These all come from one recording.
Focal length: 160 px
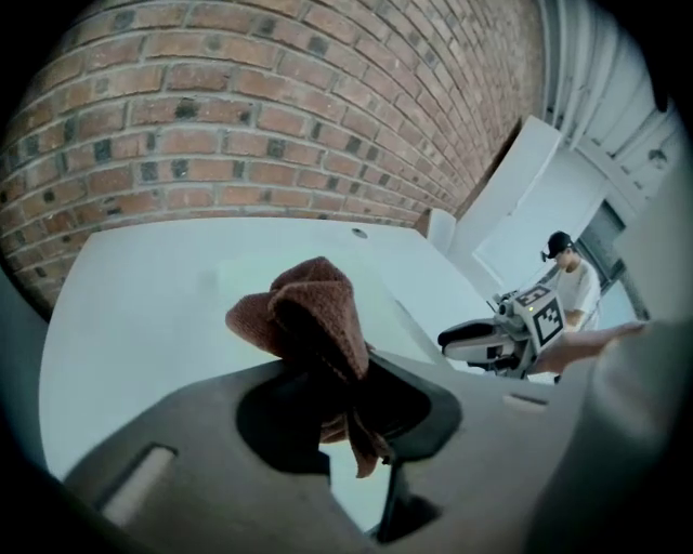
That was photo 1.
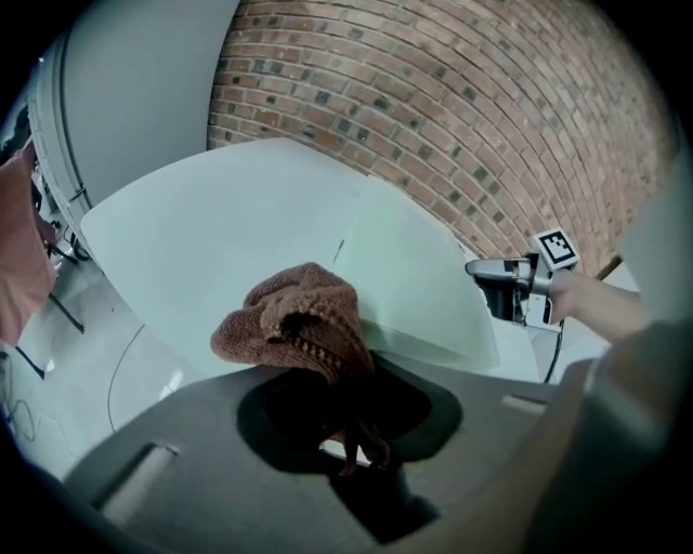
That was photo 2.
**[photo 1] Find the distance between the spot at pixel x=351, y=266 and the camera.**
Approximately 39.4cm.

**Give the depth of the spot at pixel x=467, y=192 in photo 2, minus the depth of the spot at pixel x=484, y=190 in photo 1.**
-44.7cm.

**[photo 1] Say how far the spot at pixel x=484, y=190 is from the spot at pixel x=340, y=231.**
Approximately 119.7cm.

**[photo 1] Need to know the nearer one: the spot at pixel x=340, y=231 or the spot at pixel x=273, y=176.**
The spot at pixel x=273, y=176.

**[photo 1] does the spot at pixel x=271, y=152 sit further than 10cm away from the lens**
Yep.

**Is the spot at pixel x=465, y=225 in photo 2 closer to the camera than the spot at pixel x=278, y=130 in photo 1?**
Nope.

